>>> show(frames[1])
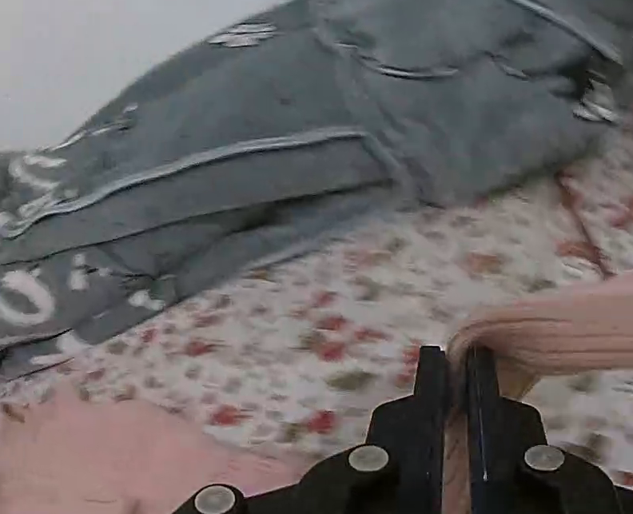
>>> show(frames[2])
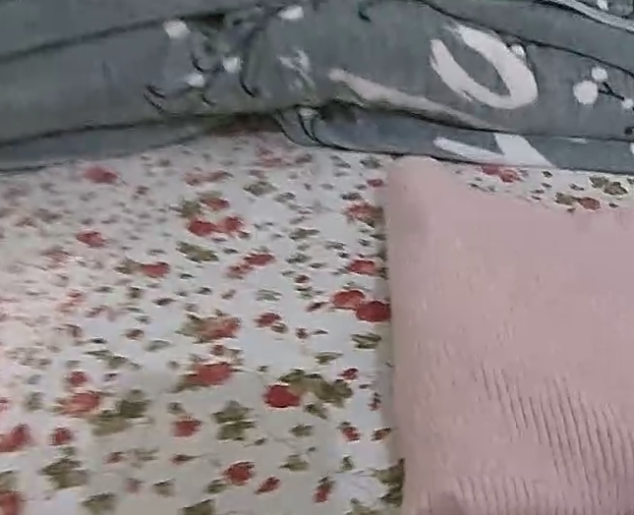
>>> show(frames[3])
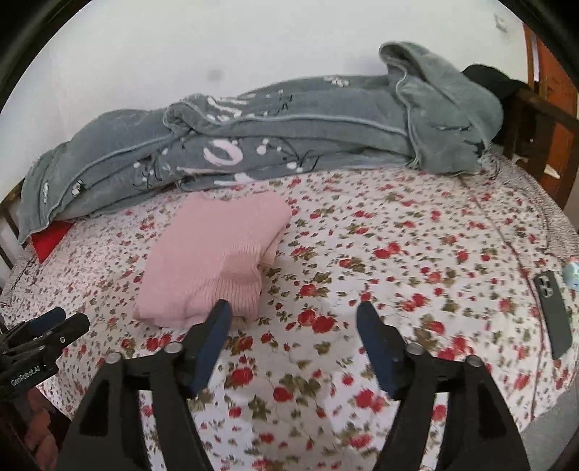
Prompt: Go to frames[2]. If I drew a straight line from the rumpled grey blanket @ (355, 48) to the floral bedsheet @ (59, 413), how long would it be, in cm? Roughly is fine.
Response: Somewhere around 36 cm.

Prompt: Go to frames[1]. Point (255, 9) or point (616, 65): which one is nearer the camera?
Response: Point (616, 65) is closer.

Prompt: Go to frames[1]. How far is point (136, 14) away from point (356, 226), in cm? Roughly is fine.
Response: About 54 cm.

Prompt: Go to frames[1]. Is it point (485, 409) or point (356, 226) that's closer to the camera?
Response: Should be point (485, 409).

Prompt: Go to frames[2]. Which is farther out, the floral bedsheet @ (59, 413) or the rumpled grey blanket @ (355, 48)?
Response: The rumpled grey blanket is deeper.

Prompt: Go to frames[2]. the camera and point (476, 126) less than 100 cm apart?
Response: Yes

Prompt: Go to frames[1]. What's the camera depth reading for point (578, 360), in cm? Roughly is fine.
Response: 11 cm, roughly.

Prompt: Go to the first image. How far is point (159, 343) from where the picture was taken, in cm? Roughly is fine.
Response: Looks like 47 cm.

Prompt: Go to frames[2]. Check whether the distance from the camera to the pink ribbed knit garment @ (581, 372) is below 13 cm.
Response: No

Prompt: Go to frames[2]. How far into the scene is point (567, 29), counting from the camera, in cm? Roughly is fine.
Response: Depth: 48 cm.

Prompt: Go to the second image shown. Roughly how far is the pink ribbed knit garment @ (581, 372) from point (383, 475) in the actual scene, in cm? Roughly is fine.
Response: Looks like 10 cm.

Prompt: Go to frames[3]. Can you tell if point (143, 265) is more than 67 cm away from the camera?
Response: No

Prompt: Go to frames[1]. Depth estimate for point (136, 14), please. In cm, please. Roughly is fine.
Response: 70 cm or so.

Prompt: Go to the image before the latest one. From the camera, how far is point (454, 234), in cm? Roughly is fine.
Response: Depth: 35 cm.

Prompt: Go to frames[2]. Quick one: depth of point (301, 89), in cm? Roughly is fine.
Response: Somewhere near 52 cm.

